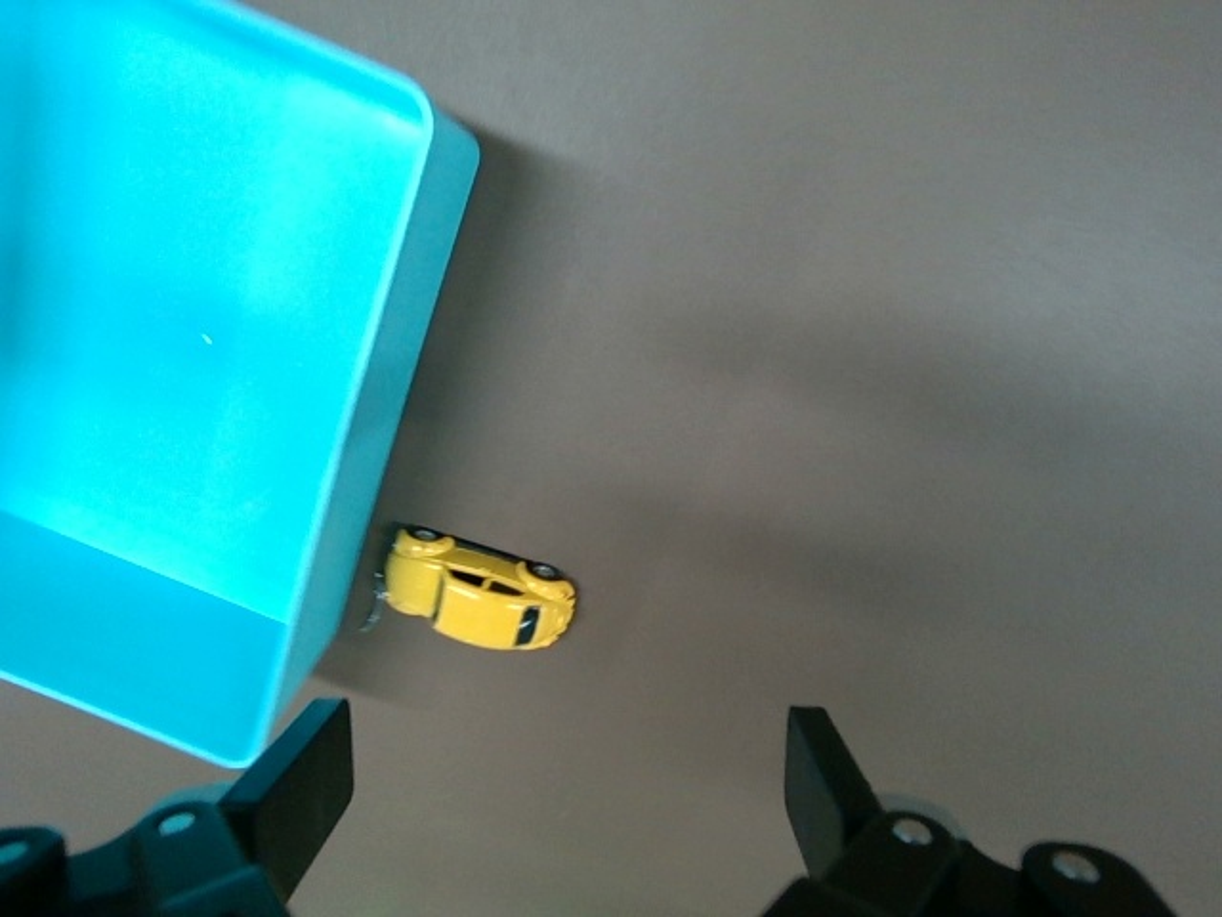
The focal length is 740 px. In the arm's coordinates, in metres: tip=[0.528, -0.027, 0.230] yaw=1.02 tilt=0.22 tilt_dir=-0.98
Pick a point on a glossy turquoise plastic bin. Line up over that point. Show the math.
Glossy turquoise plastic bin: pixel (235, 199)
Going straight down, the gripper lands at: (637, 457)
Gap right in the image ≈ -0.199 m
Gap up in the image ≈ 0.135 m
Image right, in the arm's axes = (cos(yaw), sin(yaw)) = (cos(1.02), sin(1.02)) = (0.523, 0.852)
Image up, in the arm's axes = (-sin(yaw), cos(yaw)) = (-0.852, 0.523)
Move = gap right × image right + gap up × image up = -0.199 × (0.523, 0.852) + 0.135 × (-0.852, 0.523) = (-0.219, -0.099) m
New position = tip + move = (0.528, -0.027) + (-0.219, -0.099) = (0.309, -0.126) m
Length of the move = √((-0.219)² + (-0.099)²) = 0.240 m
Lined up to begin with (within 0.02 m)? 0.240 ≥ 0.02, so no
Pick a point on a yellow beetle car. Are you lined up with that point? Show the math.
Yellow beetle car: pixel (485, 597)
Going straight down, the gripper lands at: (637, 457)
Gap right in the image ≈ -0.079 m
Gap up in the image ≈ -0.068 m
Image right, in the arm's axes = (cos(yaw), sin(yaw)) = (cos(1.02), sin(1.02)) = (0.523, 0.852)
Image up, in the arm's axes = (-sin(yaw), cos(yaw)) = (-0.852, 0.523)
Move = gap right × image right + gap up × image up = -0.079 × (0.523, 0.852) + (-0.068) × (-0.852, 0.523) = (0.017, -0.103) m
New position = tip + move = (0.528, -0.027) + (0.017, -0.103) = (0.545, -0.130) m
Length of the move = √(0.017² + (-0.103)²) = 0.104 m
Lined up (within 0.02 m)? 0.104 ≥ 0.02, so no
